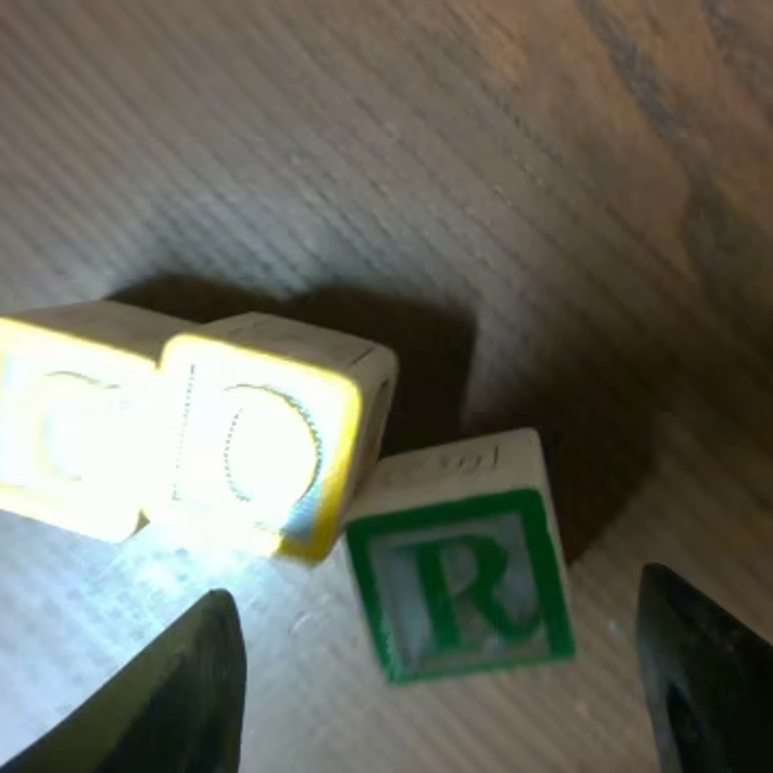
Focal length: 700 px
[request] Please state the horizontal and vertical adjustment that aligns the gripper's axis with the yellow cube seen at (61, 421). Answer in cm. Leave out the unit. Use signs: + is right and up.
[reply] [-5.4, +2.2]
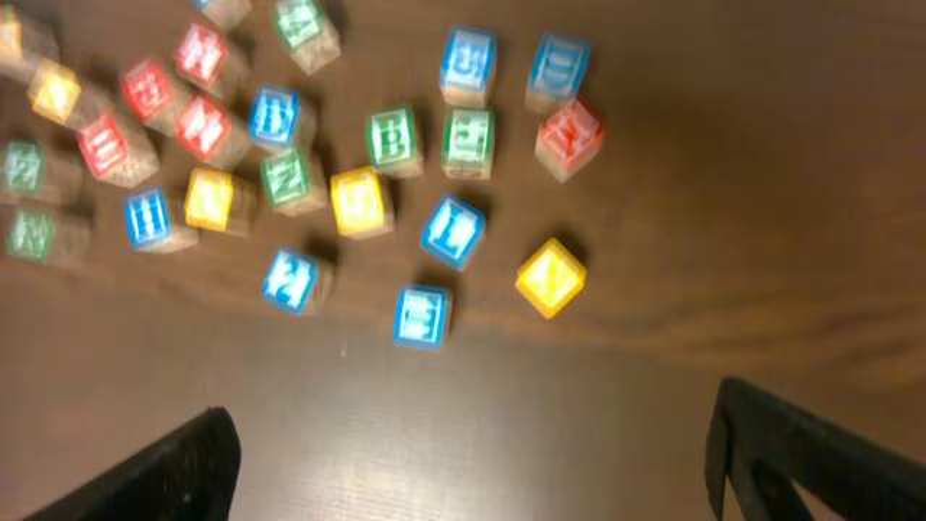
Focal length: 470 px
[request] Please state the horizontal and vertical adjustment that aligns the gripper's axis with the blue-lettered cube seen at (468, 65). Answer in cm. Leave out the unit. Use signs: + is right and up.
[reply] [+0.4, +5.9]
